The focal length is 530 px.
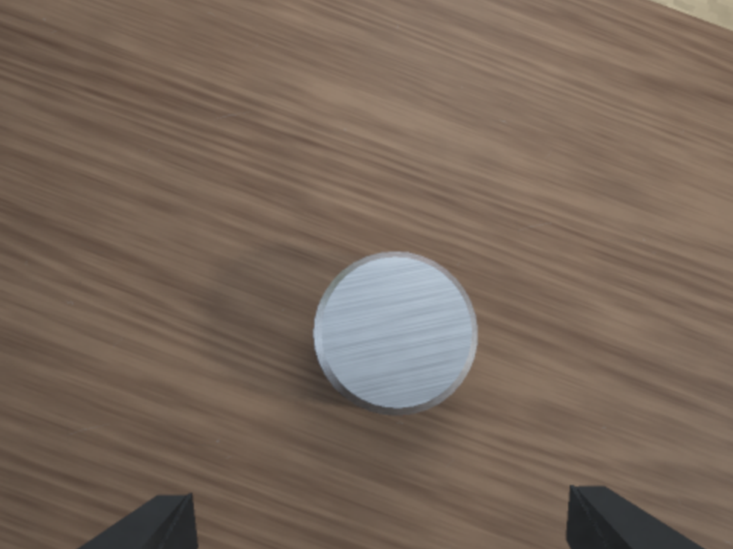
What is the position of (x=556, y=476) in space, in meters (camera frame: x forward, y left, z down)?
(0.289, -0.107, 0.114)

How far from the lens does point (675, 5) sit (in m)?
1.195

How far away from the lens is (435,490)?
0.286 m

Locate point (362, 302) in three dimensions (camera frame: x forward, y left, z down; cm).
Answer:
(27.0, 0.1, 1.5)

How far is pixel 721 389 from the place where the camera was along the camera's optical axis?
301 millimetres

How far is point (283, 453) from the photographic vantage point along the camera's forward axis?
0.945 ft

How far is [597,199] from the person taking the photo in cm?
32.3

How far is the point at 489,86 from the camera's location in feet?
1.102

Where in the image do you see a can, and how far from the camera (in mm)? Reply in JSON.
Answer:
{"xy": [396, 333], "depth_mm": 268}

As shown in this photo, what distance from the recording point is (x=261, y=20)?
1.116 feet

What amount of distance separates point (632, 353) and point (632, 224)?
0.259ft

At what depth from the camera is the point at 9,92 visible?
32.6 cm
